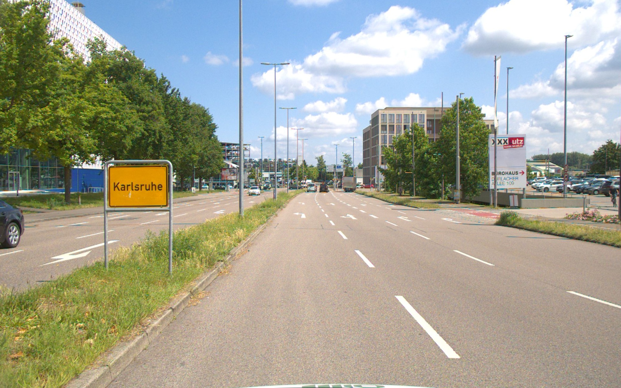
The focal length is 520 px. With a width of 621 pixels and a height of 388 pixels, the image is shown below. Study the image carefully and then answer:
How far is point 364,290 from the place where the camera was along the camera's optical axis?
7790 millimetres

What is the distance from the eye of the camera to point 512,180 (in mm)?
42246

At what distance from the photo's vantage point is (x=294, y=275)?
29.4 ft

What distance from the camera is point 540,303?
7124 millimetres

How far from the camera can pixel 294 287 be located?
785cm

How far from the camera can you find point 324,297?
715 centimetres

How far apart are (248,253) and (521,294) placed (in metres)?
6.38

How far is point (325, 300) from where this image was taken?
23.0 feet

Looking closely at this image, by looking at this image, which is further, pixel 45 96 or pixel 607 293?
pixel 45 96

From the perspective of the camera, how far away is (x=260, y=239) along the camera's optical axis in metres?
15.4

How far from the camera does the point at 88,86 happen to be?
41736 millimetres

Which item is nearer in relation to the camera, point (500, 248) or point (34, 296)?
point (34, 296)

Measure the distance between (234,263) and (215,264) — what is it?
109 cm

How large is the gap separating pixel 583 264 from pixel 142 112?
154 feet

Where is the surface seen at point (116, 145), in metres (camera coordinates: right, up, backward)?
(-17.03, 3.70, -44.69)

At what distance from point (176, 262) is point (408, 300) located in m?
3.65

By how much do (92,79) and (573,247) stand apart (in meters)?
37.0

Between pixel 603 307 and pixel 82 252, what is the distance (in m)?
10.0

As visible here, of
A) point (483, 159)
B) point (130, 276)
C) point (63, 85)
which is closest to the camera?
point (130, 276)

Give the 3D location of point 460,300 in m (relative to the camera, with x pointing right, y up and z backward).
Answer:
(2.01, -1.44, -7.22)

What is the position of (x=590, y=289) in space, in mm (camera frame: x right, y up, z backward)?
(4445, -1512, -8432)

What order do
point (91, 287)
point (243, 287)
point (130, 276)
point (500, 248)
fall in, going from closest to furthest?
point (91, 287) < point (130, 276) < point (243, 287) < point (500, 248)

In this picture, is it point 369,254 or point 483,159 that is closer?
point 369,254
